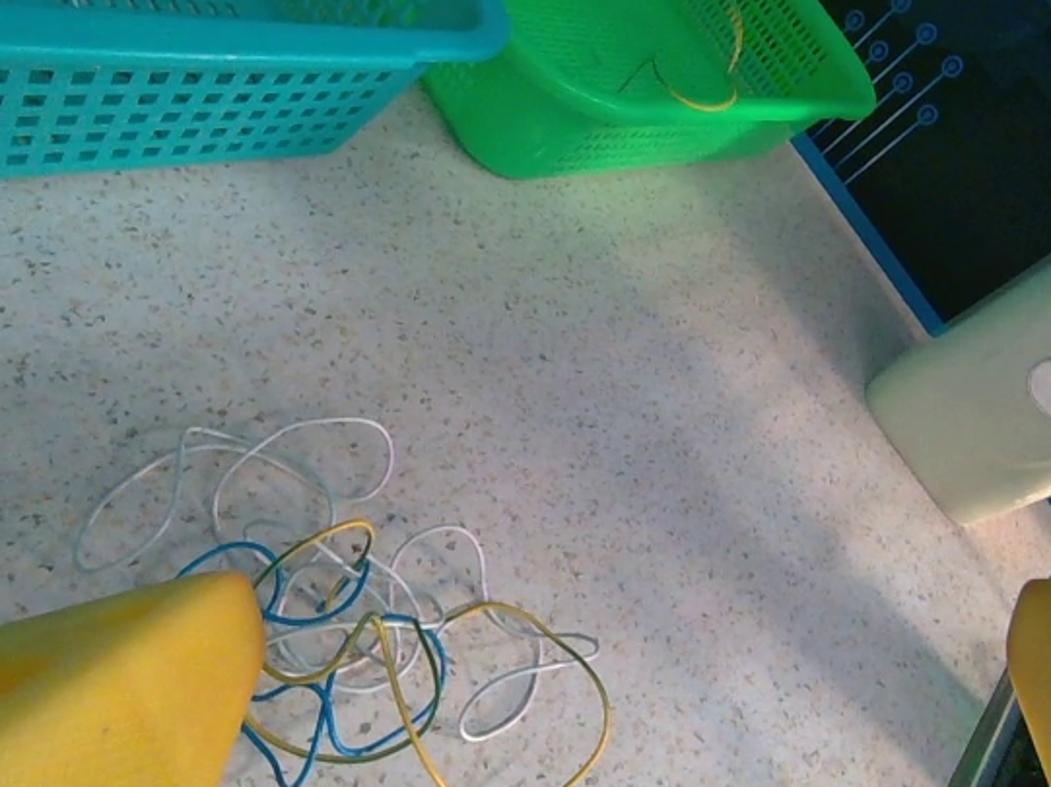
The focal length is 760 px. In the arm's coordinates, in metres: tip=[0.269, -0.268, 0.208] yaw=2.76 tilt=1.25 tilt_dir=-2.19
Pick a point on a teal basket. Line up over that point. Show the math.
Teal basket: at (183, 61)
Where the gripper would land: below the picture
Gap right in the picture: about -0.096 m
Gap up in the picture: about 0.163 m
Picture right, in the arm's axes = (cos(yaw), sin(yaw)) = (cos(2.76), sin(2.76)) = (-0.928, 0.372)
Picture up, in the arm's axes = (-sin(yaw), cos(yaw)) = (-0.372, -0.928)
Move = gap right * picture right + gap up * picture up = -0.096 * (-0.928, 0.372) + 0.163 * (-0.372, -0.928) = (0.028, -0.187) m
New position = tip + move = (0.269, -0.268) + (0.028, -0.187) = (0.297, -0.455) m
Length of the move = sqrt(0.028^2 + (-0.187)^2) = 0.189 m
Already lined up (within 0.02 m)? 0.189 >= 0.02, so no
